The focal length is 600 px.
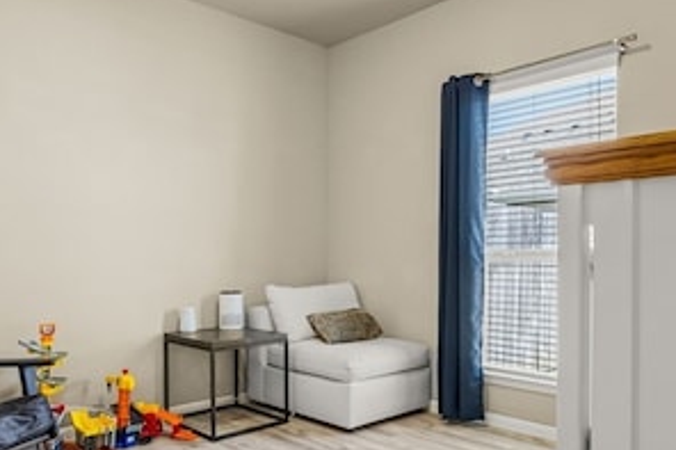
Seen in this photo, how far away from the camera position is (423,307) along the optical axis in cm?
419

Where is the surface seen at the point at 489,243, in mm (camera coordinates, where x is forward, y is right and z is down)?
(3946, 970, 133)

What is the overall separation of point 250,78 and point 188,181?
0.94 m

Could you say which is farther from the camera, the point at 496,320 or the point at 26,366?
the point at 496,320

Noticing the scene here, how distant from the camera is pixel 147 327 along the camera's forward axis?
3703mm

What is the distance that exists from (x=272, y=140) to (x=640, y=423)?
3531 mm

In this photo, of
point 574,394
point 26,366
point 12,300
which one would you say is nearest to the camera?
point 574,394

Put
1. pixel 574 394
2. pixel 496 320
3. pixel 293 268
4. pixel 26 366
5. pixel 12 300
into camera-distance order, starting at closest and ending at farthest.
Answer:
1. pixel 574 394
2. pixel 26 366
3. pixel 12 300
4. pixel 496 320
5. pixel 293 268

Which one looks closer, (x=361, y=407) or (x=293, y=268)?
(x=361, y=407)

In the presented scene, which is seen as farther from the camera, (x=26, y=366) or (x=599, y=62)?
(x=599, y=62)

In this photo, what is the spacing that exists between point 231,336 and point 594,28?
270cm

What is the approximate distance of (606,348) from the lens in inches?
57.6

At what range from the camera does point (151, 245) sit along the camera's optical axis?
12.4 ft

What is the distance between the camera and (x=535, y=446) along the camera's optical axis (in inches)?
131

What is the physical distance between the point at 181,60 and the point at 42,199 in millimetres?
1323

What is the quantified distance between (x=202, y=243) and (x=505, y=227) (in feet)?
6.52

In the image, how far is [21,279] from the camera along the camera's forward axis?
3.17m

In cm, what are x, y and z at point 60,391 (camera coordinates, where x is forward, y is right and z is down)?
(325, -155, 94)

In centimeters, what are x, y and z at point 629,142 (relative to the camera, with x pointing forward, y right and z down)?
(143, 66, -18)

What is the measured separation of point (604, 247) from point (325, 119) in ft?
11.9

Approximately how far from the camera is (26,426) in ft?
7.63

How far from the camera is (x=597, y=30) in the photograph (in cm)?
341

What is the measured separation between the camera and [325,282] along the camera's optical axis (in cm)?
483
